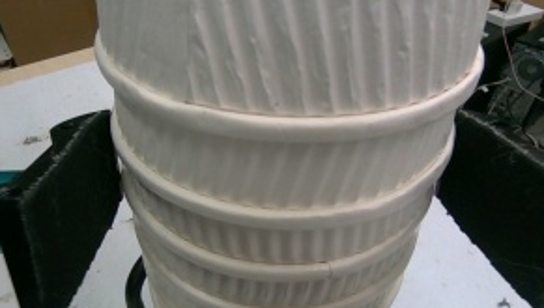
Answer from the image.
**Question:** Looking at this photo, would you say pixel (70, 208) is nearer to the camera than pixel (32, 47)?
**Answer:** yes

**Question:** Distance between pixel (423, 174) and pixel (171, 167) please
(in cm)
**Answer:** 4.2 centimeters

**Question:** does pixel (423, 174) sit closer to the lens than pixel (531, 118) does
**Answer:** yes

**Question:** How far is pixel (8, 103) to pixel (531, 118) (cm)?
**Answer:** 171.4 centimeters

**Question:** Is pixel (8, 103) less than 20 centimeters from the camera?
**Answer:** no

**Question:** Depth comparison between pixel (171, 167) and pixel (543, 66): which is farther?
**Answer:** pixel (543, 66)

